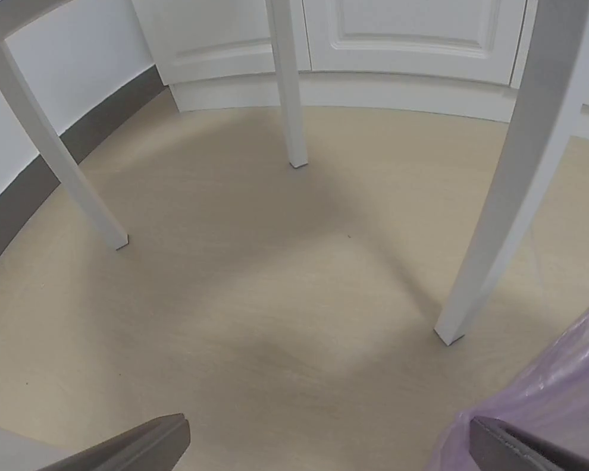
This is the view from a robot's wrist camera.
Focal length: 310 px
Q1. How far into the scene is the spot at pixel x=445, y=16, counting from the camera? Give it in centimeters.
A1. It's roughly 45.0 cm from the lens.

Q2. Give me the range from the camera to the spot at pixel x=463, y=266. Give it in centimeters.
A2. I'd say 21.2 cm.

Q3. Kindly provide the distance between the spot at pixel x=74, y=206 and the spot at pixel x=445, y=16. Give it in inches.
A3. I'd say 32.1 in.

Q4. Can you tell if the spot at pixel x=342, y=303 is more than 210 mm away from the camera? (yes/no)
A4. Yes.

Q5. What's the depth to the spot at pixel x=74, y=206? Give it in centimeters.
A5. 59.8 cm or so.

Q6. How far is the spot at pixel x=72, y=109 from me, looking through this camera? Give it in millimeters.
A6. The camera is 699 mm from the spot at pixel x=72, y=109.

